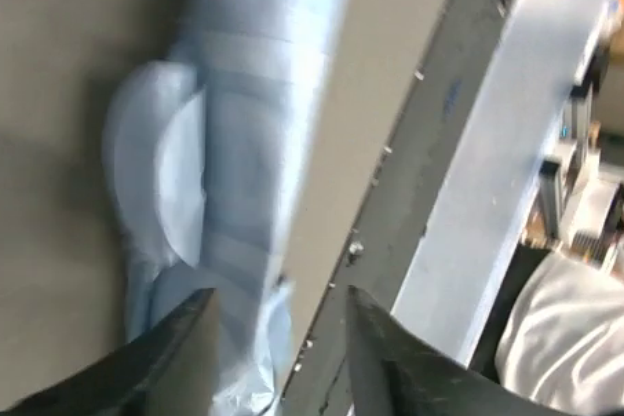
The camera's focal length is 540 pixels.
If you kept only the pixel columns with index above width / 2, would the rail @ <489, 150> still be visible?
yes
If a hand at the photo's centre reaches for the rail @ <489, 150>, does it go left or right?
right
